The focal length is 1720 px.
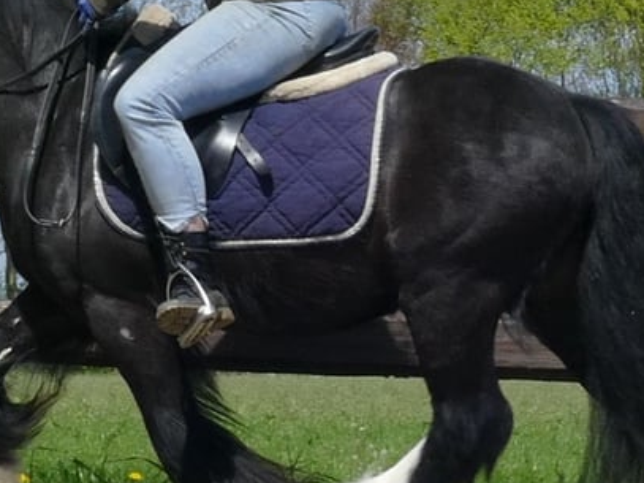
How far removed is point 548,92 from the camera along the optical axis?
6157 mm

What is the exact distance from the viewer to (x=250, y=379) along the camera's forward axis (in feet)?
70.9

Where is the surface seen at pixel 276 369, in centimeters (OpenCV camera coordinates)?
(-19, 54, 721)

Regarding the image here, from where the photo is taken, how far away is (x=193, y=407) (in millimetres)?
6260

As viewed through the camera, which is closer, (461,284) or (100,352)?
(461,284)

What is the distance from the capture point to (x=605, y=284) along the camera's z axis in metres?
6.10

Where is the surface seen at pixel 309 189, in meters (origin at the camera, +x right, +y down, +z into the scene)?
(-0.04, -0.18, 5.97)

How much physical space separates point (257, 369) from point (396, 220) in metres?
1.47

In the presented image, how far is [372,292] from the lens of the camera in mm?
6102

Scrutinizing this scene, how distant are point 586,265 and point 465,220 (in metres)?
0.52

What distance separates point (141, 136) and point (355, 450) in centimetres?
427

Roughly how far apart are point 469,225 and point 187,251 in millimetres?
970

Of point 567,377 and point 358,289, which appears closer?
point 358,289

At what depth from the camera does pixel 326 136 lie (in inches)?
236

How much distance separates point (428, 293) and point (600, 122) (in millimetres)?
899

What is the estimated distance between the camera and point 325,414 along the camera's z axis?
1351cm

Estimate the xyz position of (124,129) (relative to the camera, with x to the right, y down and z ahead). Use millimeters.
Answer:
(-687, -390, 5941)

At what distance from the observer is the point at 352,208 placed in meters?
5.96

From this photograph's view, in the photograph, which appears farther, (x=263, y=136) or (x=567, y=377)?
(x=567, y=377)

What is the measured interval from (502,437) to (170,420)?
118 centimetres

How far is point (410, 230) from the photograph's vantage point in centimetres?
595
